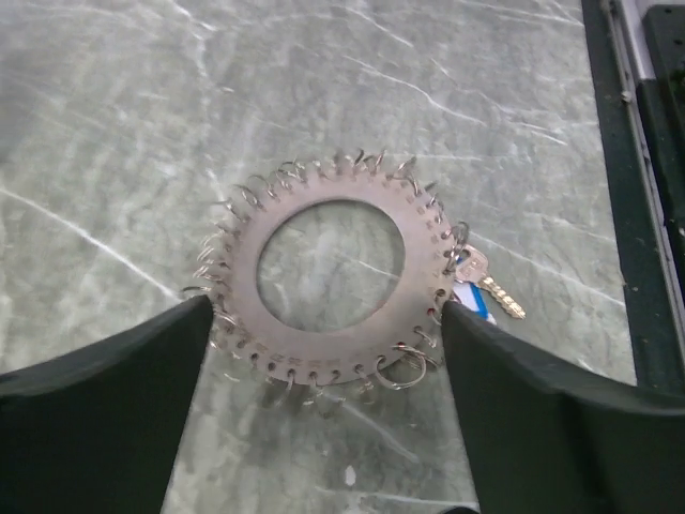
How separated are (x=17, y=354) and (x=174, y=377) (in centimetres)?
17.9

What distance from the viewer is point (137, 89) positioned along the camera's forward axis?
0.343m

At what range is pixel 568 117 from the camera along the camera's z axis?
0.297 m

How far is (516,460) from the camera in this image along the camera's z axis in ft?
0.284

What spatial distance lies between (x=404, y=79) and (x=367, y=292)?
0.185 metres

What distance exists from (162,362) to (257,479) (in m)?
0.115

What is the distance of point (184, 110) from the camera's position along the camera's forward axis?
326mm

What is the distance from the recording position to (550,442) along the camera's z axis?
7.2cm

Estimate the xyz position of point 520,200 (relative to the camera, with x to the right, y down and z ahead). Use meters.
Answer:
(0.114, -0.037, 0.264)

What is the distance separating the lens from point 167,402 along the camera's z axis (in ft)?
0.379

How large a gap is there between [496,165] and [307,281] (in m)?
0.149

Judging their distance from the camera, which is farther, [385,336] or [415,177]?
[415,177]

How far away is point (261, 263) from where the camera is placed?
0.254 m

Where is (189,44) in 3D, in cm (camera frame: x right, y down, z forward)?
(-13.4, -19.1, 36.8)

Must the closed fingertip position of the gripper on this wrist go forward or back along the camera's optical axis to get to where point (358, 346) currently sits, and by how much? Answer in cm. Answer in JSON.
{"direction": "forward", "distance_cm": 6.5}

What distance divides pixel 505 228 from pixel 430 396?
0.113 m

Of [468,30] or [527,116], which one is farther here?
[468,30]

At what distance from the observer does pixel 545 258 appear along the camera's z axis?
0.799 feet

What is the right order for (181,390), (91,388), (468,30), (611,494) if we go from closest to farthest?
(611,494) < (91,388) < (181,390) < (468,30)

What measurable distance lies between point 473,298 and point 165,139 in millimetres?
246

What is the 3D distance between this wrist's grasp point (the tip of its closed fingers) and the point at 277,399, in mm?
89

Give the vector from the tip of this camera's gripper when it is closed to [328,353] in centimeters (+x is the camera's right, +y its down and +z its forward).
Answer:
(-0.1, 3.0, 6.4)

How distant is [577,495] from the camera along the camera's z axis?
67 millimetres

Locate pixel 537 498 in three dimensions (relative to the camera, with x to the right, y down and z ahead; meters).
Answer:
(0.037, 0.045, 0.078)

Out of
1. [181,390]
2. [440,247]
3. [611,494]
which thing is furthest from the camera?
[440,247]

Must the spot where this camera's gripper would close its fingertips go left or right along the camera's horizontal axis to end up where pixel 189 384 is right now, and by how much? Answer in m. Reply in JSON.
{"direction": "left", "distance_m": 0.042}

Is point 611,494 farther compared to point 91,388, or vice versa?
point 91,388
